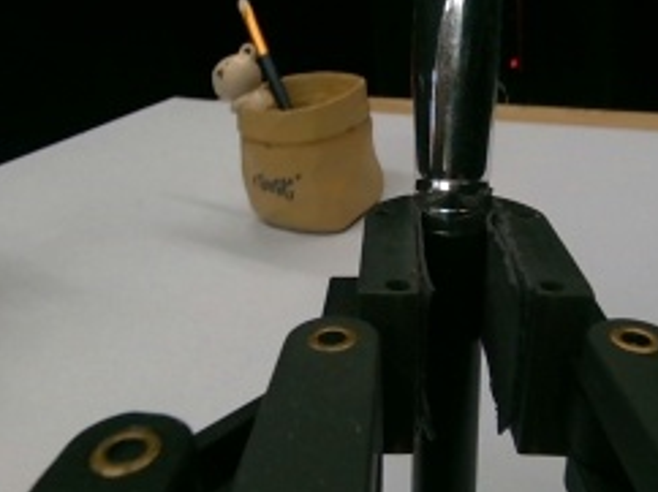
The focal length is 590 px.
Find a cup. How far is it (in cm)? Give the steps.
Position in the image: (311, 150)
Endpoints: (244, 162), (373, 146)
Size in pixels = √((373 - 244)² + (162 - 146)²) = 130 px
Physical size ≈ 7.5 cm
Distance from the camera = focal length · physical size / size in pixels = 590 · 7.5 / 130 = 34.0 cm
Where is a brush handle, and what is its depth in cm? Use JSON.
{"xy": [273, 77], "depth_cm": 34.3}
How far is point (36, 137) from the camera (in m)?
1.075
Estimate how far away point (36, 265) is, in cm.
36.2
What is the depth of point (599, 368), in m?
0.065
